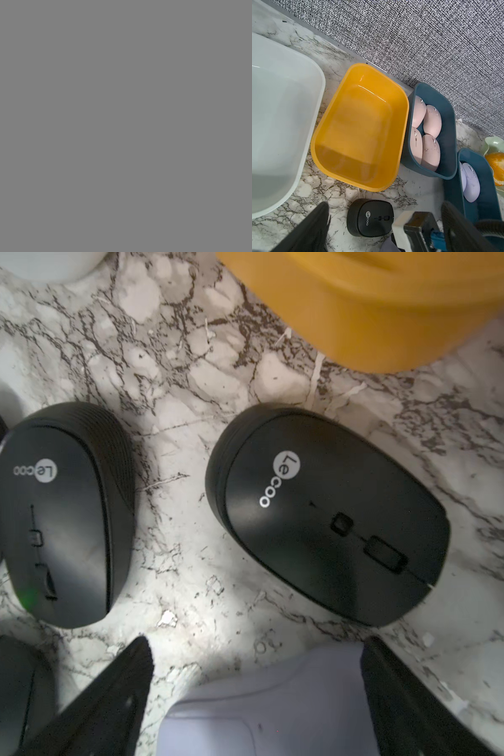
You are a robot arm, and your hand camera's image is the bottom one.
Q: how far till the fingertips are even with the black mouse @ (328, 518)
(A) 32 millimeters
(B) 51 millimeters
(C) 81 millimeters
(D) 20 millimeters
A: D
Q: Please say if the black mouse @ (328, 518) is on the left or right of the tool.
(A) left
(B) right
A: B
